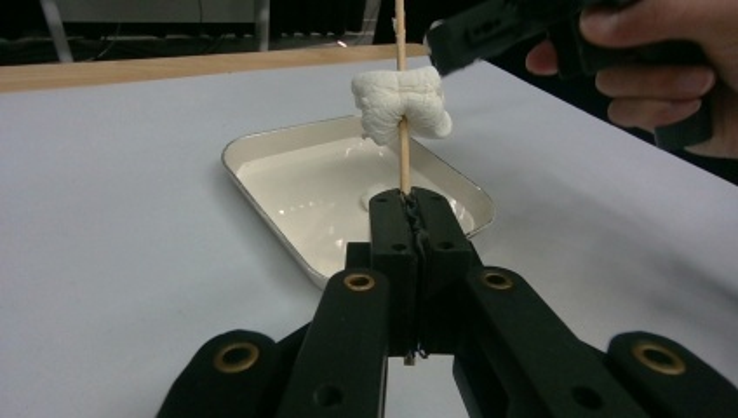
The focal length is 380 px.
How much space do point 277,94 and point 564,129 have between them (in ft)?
1.088

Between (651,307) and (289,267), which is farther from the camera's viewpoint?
(651,307)

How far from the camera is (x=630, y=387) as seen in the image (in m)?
0.053

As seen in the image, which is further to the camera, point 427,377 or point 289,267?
point 289,267

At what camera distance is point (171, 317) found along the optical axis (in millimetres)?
176

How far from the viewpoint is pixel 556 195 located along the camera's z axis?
1.082 ft

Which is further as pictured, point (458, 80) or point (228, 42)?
point (228, 42)

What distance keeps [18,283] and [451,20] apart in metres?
0.242

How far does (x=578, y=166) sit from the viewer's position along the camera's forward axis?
0.382 m

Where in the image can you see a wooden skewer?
(401, 53)

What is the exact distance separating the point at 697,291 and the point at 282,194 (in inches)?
11.90

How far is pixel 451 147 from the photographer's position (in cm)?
35.8

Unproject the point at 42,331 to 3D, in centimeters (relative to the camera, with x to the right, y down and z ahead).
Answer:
(-13.9, 5.2, 16.0)

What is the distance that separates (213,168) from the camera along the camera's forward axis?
26.6cm

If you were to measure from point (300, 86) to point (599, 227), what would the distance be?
1.016ft

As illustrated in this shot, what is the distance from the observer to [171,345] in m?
0.167

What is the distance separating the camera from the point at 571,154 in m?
0.399

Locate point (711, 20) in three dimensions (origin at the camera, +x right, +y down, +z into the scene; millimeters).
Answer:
(151, -83, 166)
